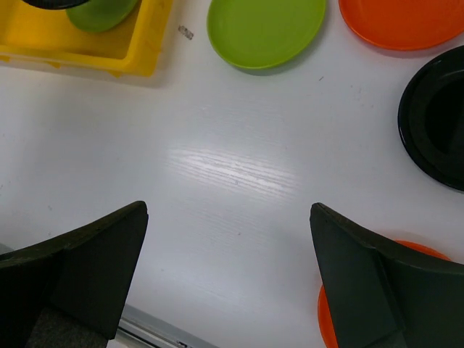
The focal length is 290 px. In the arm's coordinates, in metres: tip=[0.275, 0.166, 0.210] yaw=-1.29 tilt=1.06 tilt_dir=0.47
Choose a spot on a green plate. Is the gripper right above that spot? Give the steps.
Green plate: at (255, 34)
Where the gripper would land: (288, 213)
Error right in the image ≈ -0.033 m
Error up in the image ≈ 0.228 m
Image right, in the arm's axes = (cos(yaw), sin(yaw)) = (cos(-1.29), sin(-1.29)) = (0.277, -0.961)
Image up, in the arm's axes = (-sin(yaw), cos(yaw)) = (0.961, 0.277)
Move = error right * image right + error up * image up = -0.033 * (0.277, -0.961) + 0.228 * (0.961, 0.277) = (0.210, 0.095) m
Goal = tip + move = (0.275, 0.166) + (0.210, 0.095) = (0.485, 0.261) m
Distance to move = sqrt(0.210^2 + 0.095^2) = 0.230 m
Lined up (within 0.02 m)? 0.230 >= 0.02, so no
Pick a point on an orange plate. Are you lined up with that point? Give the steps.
Orange plate: at (392, 25)
Where the gripper would land: (288, 213)
Error right in the image ≈ 0.126 m
Error up in the image ≈ 0.208 m
Image right, in the arm's axes = (cos(yaw), sin(yaw)) = (cos(-1.29), sin(-1.29)) = (0.277, -0.961)
Image up, in the arm's axes = (-sin(yaw), cos(yaw)) = (0.961, 0.277)
Move = error right * image right + error up * image up = 0.126 * (0.277, -0.961) + 0.208 * (0.961, 0.277) = (0.235, -0.063) m
Goal = tip + move = (0.275, 0.166) + (0.235, -0.063) = (0.510, 0.103) m
Distance to move = sqrt(0.235^2 + (-0.063)^2) = 0.243 m
Lined up (within 0.02 m)? 0.243 >= 0.02, so no
